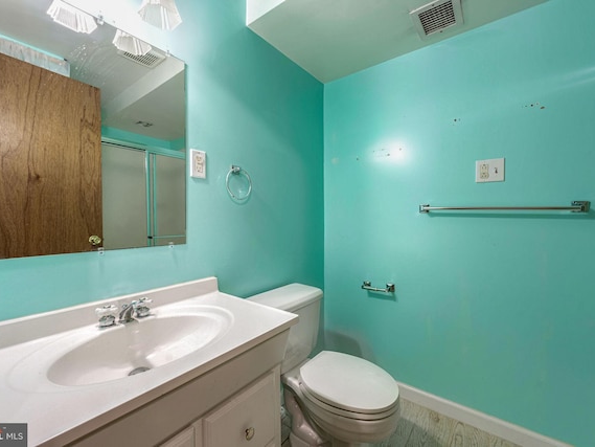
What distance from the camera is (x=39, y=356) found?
0.62m

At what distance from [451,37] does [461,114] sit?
445 millimetres

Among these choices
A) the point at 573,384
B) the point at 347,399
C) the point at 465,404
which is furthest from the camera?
the point at 465,404

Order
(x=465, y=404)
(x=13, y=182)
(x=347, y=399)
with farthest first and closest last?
(x=465, y=404) → (x=347, y=399) → (x=13, y=182)

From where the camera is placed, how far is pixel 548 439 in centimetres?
129

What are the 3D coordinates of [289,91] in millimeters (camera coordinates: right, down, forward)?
(-59, -848, 1642)

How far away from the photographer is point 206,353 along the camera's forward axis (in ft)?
2.03

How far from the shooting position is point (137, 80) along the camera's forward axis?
3.20 feet

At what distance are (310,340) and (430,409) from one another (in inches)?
34.4

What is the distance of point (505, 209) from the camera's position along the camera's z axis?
1.35m

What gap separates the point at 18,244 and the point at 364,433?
1310mm

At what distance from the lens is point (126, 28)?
3.04 feet

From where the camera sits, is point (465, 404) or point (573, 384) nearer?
point (573, 384)

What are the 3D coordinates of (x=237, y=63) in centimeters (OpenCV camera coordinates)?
(-31, -83, 131)

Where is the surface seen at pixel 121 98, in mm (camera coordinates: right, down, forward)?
(-655, -463, 929)

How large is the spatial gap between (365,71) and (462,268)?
1398mm

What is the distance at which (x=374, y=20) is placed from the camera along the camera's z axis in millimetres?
1329

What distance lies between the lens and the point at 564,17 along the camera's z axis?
1228 mm

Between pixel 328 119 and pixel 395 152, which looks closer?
pixel 395 152

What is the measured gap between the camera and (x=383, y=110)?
1694 mm

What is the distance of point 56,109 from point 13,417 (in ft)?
2.66

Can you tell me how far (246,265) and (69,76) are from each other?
3.28ft

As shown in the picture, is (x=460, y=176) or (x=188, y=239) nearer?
(x=188, y=239)
